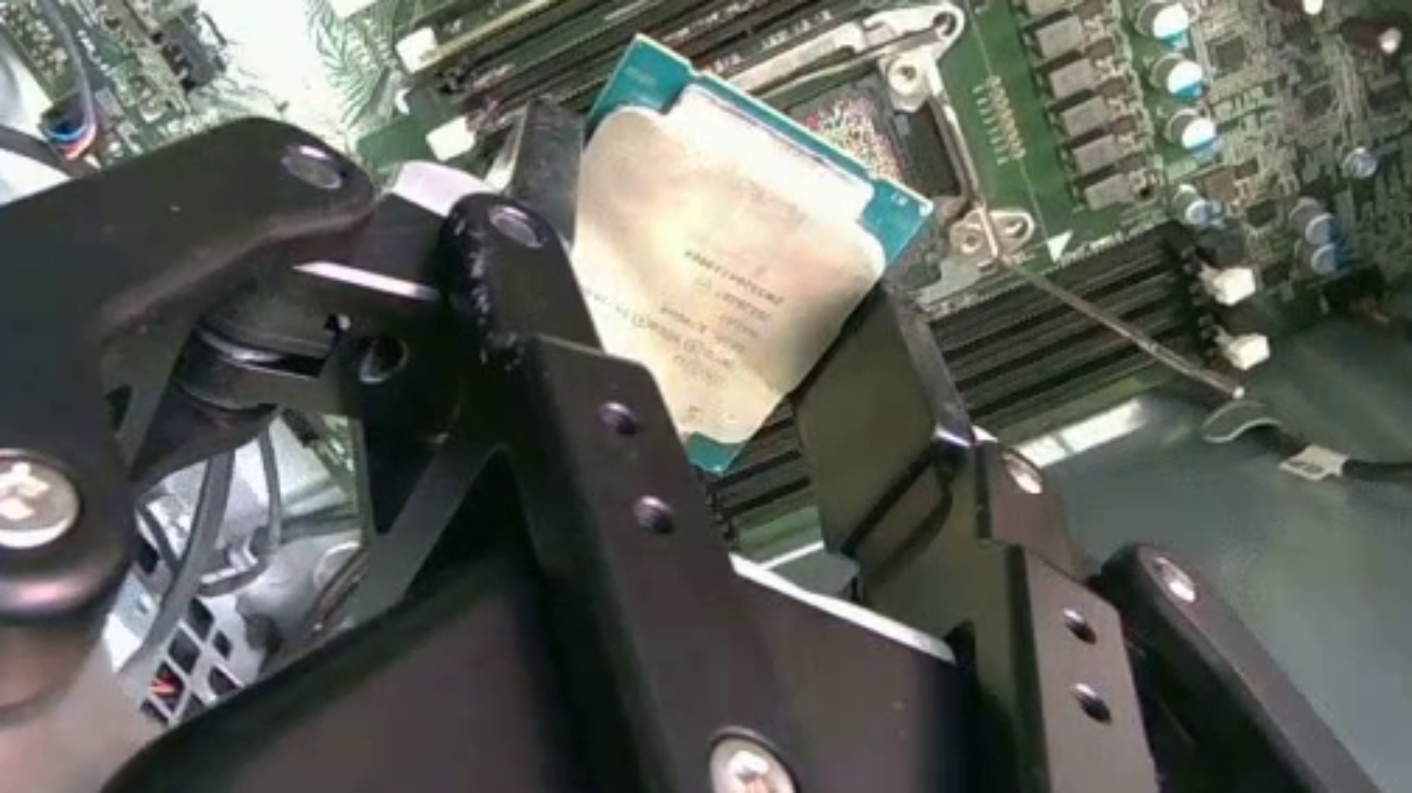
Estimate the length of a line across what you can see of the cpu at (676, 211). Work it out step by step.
Actual size ≈ 4.4 cm
Edges: (586, 131), (827, 345)
Size in pixels = √((827 − 586)² + (345 − 131)²) = 322 px
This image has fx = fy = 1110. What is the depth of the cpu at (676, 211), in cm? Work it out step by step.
Distance = focal length × actual size ÷ size in pixels = 1110 × 4.4 ÷ 322 = 15.2 cm
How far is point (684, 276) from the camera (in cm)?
14.6
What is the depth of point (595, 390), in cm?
8.8
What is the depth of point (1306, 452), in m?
0.262
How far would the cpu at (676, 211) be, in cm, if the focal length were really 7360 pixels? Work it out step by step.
Distance = focal length × actual size ÷ size in pixels = 7360 × 4.4 ÷ 322 = 100.6 cm
